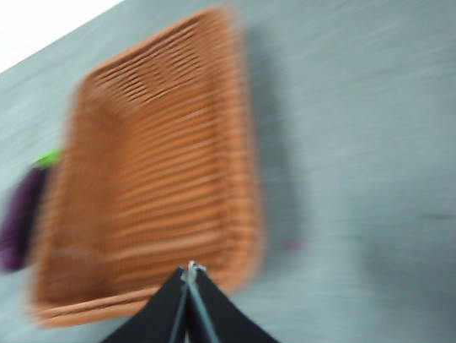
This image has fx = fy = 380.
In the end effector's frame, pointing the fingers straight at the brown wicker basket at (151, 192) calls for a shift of 0.039 m left and 0.049 m down.
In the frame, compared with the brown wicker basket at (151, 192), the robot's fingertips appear lower.
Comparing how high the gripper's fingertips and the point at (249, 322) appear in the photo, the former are higher.
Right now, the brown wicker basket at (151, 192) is 0.232 m from the gripper tips.
